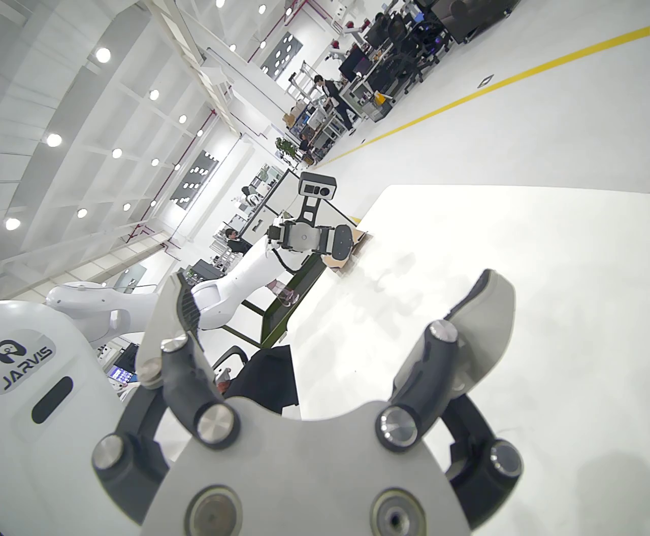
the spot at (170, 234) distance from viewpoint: 606.9 centimetres
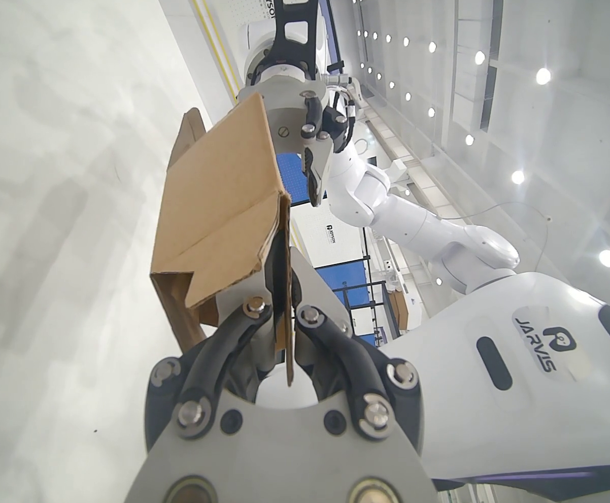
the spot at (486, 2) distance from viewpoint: 339.8 centimetres
